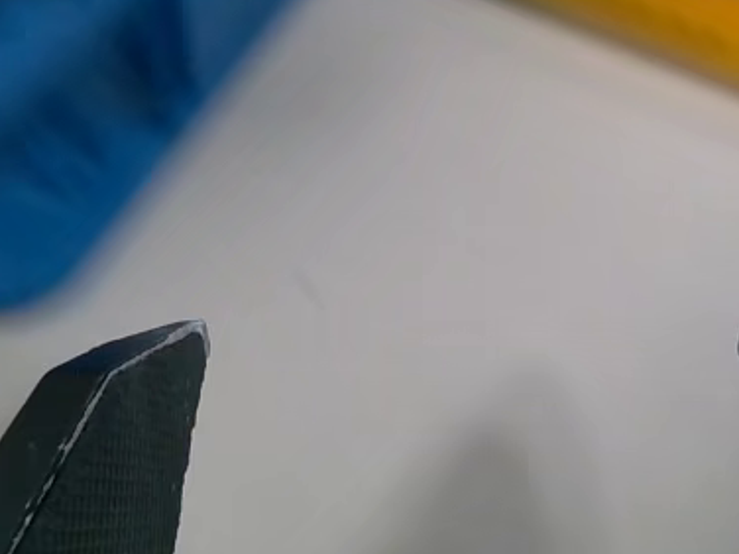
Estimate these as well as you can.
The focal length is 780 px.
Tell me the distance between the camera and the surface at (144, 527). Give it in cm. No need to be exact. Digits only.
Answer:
8
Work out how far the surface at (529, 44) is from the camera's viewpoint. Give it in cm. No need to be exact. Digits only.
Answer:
18
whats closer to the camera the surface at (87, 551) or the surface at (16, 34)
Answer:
surface at (87, 551)
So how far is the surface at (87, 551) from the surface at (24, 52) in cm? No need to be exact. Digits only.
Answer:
8
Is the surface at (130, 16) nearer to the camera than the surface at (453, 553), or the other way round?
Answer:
surface at (453, 553)
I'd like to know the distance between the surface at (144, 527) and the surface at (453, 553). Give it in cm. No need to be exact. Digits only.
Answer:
5
